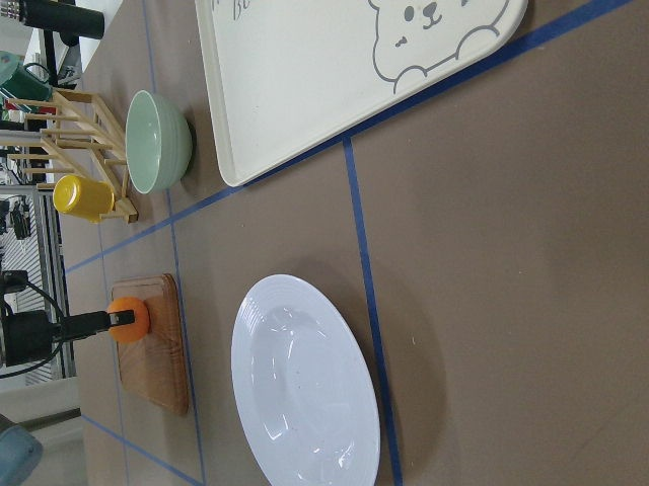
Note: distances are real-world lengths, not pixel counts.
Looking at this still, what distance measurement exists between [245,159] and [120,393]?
0.705 m

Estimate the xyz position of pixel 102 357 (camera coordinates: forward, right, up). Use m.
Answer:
(1.069, -0.507, -0.267)

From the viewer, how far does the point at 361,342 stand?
402 millimetres

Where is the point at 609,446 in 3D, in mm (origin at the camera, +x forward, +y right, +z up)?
(255, 156, -112)

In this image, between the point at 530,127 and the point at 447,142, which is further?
the point at 447,142

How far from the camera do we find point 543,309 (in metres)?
0.279

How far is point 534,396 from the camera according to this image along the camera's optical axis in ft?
0.937

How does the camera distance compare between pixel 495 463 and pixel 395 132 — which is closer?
pixel 495 463

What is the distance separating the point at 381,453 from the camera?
1.282ft

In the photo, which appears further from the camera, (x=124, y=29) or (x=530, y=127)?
(x=124, y=29)

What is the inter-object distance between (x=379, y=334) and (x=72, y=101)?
0.950 metres

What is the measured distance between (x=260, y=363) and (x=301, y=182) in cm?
19.6

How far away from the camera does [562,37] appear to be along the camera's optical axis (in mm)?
260

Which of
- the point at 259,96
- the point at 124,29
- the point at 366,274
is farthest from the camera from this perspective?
the point at 124,29

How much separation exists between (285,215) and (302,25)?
0.179 m

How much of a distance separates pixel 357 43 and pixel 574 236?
225 millimetres

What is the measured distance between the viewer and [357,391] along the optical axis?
363 millimetres

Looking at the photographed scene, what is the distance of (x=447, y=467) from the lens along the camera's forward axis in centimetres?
34.1

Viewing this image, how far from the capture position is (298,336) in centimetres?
45.8

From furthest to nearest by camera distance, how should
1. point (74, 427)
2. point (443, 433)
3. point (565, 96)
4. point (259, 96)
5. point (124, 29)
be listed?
point (74, 427) → point (124, 29) → point (259, 96) → point (443, 433) → point (565, 96)

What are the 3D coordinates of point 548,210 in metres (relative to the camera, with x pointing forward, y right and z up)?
(0.272, 0.130, 0.018)

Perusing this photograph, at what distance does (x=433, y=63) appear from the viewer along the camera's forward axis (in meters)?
0.322

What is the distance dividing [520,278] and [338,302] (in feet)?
0.576
